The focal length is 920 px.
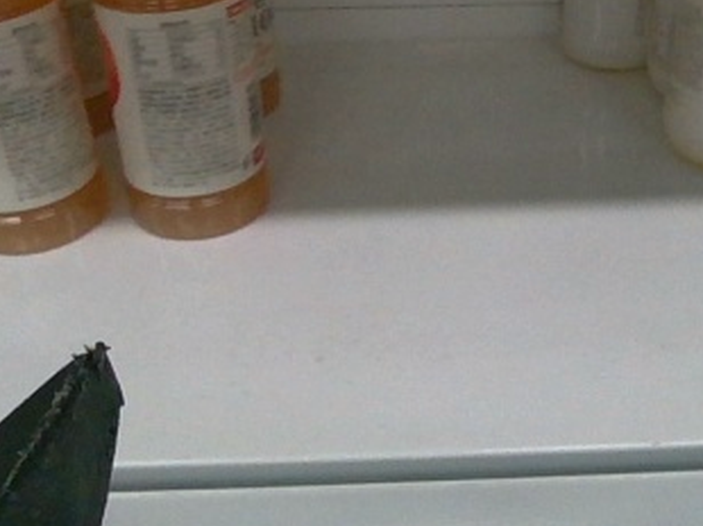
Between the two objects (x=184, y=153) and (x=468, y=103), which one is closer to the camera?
(x=184, y=153)

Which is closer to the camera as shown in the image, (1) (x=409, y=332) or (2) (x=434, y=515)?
(2) (x=434, y=515)

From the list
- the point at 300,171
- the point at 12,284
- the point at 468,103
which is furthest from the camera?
the point at 468,103

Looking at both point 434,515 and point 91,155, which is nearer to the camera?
point 434,515

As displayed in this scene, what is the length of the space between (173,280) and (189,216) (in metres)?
0.03

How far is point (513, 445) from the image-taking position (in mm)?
298

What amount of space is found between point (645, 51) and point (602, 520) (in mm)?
302

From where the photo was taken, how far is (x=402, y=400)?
318mm

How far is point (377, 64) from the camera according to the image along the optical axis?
0.54 metres

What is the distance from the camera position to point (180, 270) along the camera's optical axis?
386mm

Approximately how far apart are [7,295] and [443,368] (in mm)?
181

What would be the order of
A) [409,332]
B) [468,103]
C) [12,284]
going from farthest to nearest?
[468,103], [12,284], [409,332]

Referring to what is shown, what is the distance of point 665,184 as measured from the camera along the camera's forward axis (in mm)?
425

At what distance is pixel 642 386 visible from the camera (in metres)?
0.32

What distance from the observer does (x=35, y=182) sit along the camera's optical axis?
38.1 cm

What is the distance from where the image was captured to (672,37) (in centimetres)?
42.3

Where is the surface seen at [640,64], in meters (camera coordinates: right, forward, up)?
(0.168, 0.513, 0.115)

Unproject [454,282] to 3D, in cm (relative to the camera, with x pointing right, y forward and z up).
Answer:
(4.2, 37.2, -0.8)

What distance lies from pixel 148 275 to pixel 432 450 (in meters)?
0.15

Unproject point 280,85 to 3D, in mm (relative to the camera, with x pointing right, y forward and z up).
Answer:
(-41, 524, 103)

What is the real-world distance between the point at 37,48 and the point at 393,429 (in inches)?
7.90

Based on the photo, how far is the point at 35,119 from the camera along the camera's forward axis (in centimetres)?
36.7

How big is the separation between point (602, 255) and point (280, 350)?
0.14 metres
